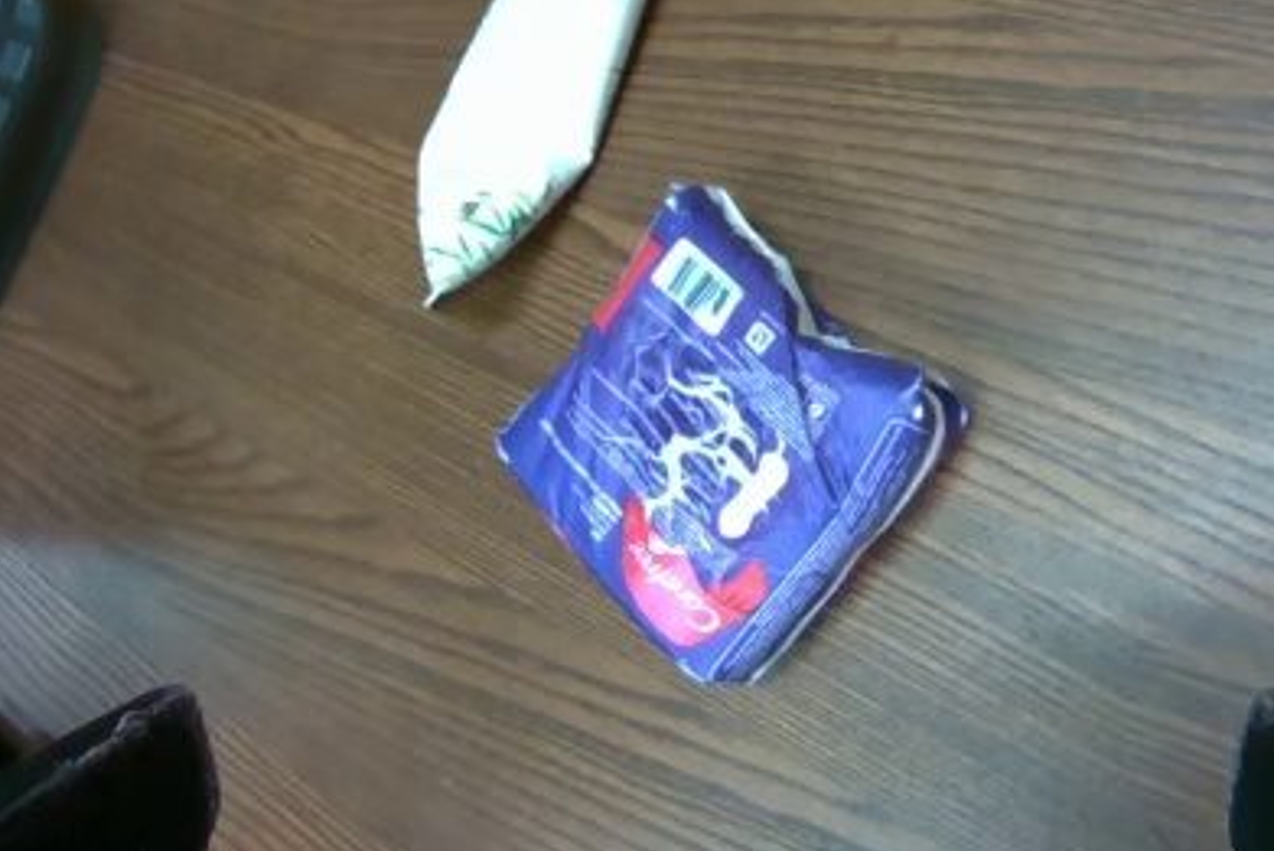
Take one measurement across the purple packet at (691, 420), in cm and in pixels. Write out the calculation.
Actual size ≈ 12.3 cm
Edge pixels: (586, 329), (855, 562)
Apparent size = √((855 − 586)² + (562 − 329)²) = 356 px
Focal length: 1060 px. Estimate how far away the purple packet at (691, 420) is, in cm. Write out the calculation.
Depth = focal length × actual size ÷ apparent size = 1060 × 12.3 ÷ 356 = 36.6 cm
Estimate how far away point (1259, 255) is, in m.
0.343
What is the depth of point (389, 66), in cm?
52.2
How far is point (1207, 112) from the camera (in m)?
0.357
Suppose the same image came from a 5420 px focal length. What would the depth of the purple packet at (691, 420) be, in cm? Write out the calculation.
Depth = focal length × actual size ÷ apparent size = 5420 × 12.3 ÷ 356 = 187.3 cm
